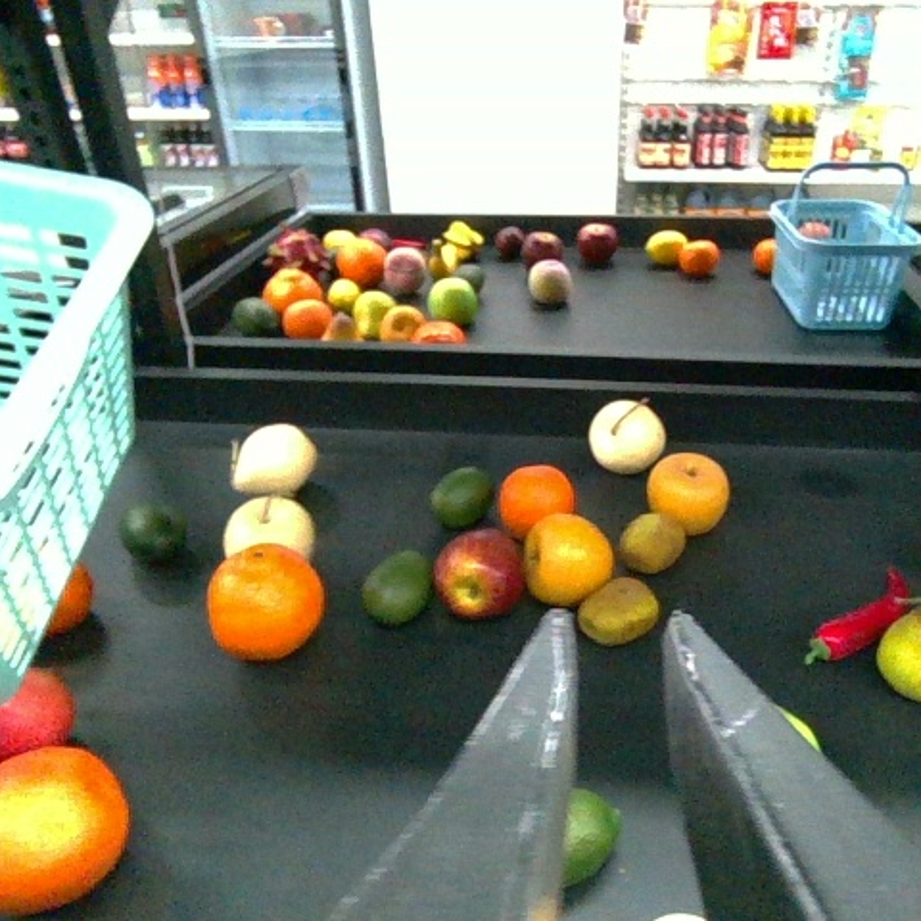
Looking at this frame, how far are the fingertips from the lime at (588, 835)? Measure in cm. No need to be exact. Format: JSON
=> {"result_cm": 43}
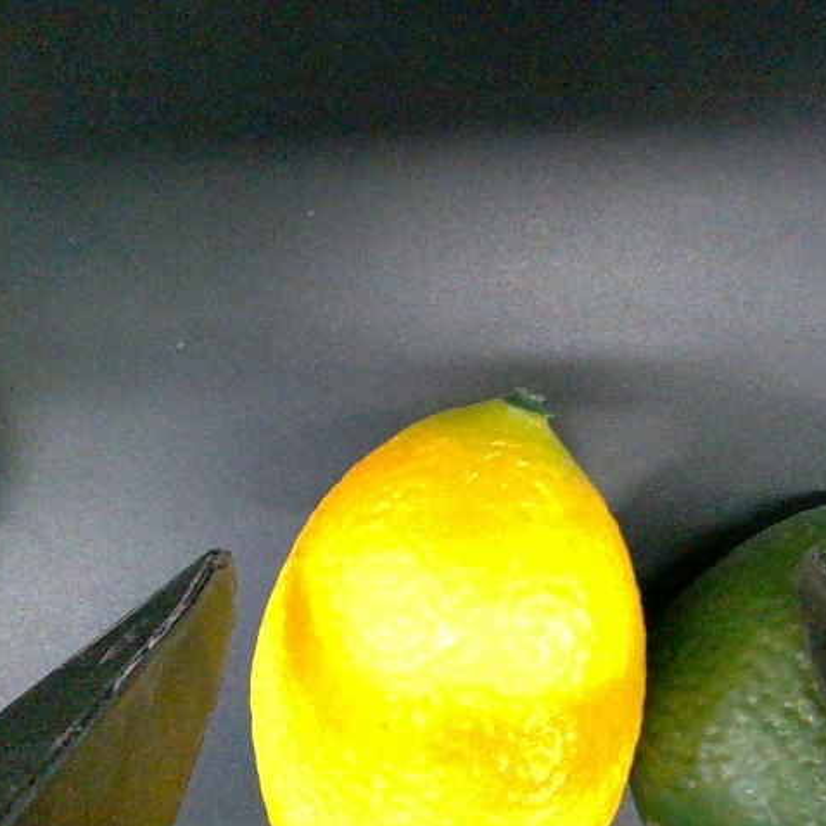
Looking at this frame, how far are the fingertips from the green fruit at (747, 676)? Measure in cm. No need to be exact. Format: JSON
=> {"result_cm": 4}
